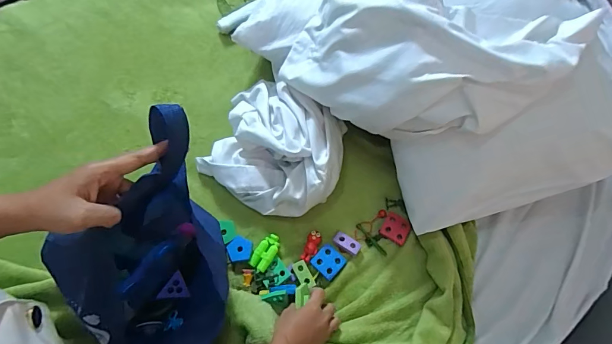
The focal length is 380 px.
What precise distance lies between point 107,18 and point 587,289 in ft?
3.947

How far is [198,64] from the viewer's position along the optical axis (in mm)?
876

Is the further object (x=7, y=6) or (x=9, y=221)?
(x=7, y=6)

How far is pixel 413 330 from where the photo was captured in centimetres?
69.4

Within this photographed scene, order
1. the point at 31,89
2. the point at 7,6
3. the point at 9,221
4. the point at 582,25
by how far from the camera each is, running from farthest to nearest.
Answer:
the point at 7,6
the point at 31,89
the point at 582,25
the point at 9,221

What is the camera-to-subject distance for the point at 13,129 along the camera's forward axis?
816 millimetres

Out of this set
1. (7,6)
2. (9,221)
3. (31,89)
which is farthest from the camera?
(7,6)

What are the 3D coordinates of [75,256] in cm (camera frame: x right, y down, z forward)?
(-39.4, 14.4, 65.2)

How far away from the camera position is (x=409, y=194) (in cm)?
68.1

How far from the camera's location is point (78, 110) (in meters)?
0.820

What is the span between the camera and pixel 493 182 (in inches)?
26.21

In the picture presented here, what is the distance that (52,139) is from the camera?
31.71 inches

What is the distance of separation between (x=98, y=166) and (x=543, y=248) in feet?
2.617

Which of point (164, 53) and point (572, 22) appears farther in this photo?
point (164, 53)

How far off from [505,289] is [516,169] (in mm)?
240

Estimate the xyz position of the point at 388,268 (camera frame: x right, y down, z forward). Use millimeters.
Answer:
(157, 184, 723)

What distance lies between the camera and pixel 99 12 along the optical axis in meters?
0.929

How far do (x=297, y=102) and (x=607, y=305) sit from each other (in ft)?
2.888

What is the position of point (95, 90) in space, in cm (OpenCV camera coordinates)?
(-46.0, -17.8, 83.5)

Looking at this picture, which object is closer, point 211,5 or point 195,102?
point 195,102

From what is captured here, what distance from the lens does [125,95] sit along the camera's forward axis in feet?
2.744

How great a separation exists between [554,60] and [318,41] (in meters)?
0.378

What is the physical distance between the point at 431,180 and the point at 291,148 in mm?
252
